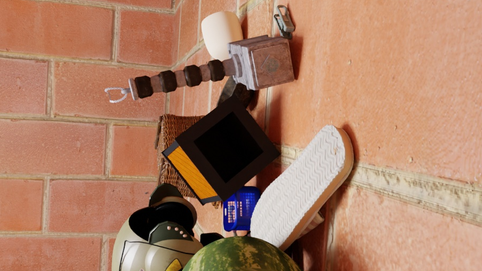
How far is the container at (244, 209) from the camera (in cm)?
103.2
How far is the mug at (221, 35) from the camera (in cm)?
121.9
